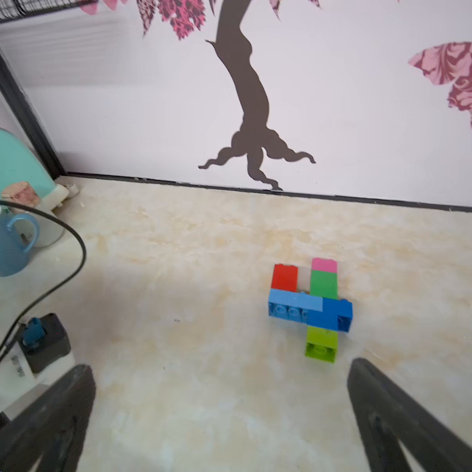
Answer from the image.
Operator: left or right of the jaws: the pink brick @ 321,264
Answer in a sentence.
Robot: To line up with the pink brick @ 321,264, the gripper must shift right.
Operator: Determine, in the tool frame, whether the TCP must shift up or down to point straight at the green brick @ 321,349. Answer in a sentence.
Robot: To aim directly at the green brick @ 321,349, the end effector must shift, in its own frame, down.
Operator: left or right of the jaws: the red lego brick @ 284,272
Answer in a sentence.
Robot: To line up with the red lego brick @ 284,272, the gripper must shift right.
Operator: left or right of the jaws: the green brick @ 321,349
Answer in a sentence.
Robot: To line up with the green brick @ 321,349, the gripper must shift right.
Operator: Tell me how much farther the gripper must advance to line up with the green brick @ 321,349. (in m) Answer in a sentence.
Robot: The forward offset of the green brick @ 321,349 from the gripper's fingertips along the gripper's pointing direction is 0.15 meters.
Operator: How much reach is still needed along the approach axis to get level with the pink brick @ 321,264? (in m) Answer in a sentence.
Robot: The forward offset of the pink brick @ 321,264 from the gripper's fingertips along the gripper's pointing direction is 0.24 meters.
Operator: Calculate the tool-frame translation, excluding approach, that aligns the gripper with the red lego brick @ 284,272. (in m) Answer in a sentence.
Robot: To line the gripper up with the red lego brick @ 284,272 in its own frame, it should move 0.08 meters to the right and 0.12 meters down.
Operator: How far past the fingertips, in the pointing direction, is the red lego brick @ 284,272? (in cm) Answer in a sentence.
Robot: The forward offset of the red lego brick @ 284,272 from the gripper's fingertips along the gripper's pointing direction is 23 centimeters.
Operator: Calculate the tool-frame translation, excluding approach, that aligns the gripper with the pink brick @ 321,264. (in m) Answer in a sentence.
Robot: Aligning the claw with the pink brick @ 321,264 in the gripper's own frame takes 0.13 meters to the right and 0.11 meters down.
